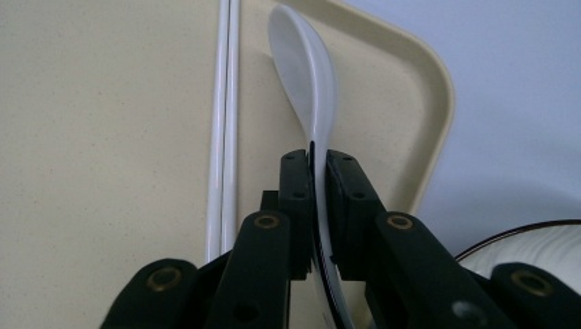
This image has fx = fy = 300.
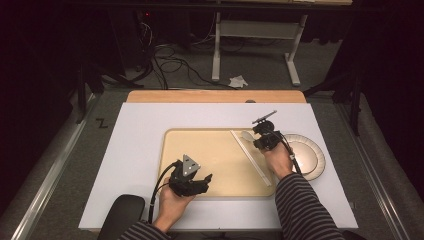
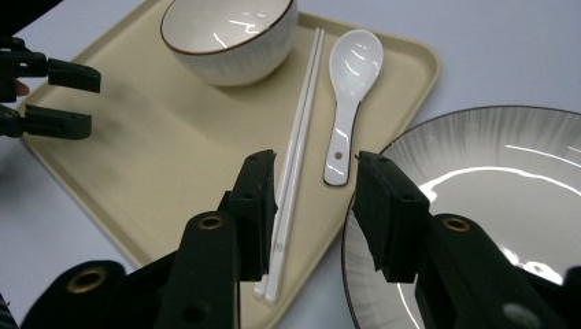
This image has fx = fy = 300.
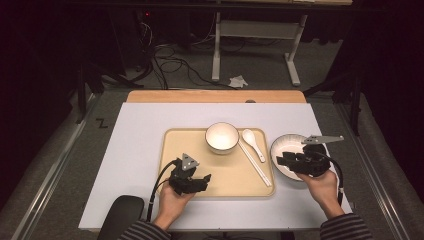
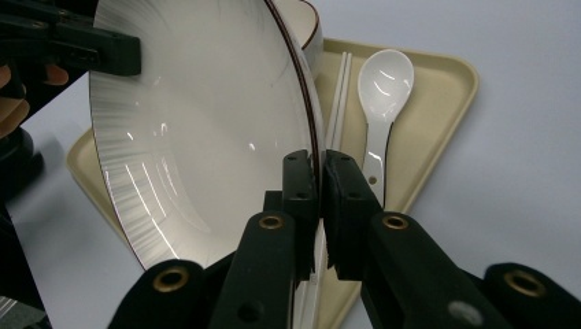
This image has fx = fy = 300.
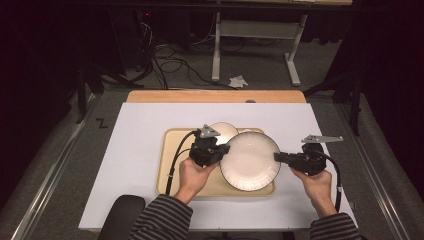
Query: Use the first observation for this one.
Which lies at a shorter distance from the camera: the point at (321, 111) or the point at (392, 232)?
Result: The point at (392, 232).
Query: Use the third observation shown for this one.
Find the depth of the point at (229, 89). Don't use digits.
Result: Thirty-one centimetres.
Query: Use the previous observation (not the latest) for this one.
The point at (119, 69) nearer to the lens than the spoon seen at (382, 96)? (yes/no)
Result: Yes.
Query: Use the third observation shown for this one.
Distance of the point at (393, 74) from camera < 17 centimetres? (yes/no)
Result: No.
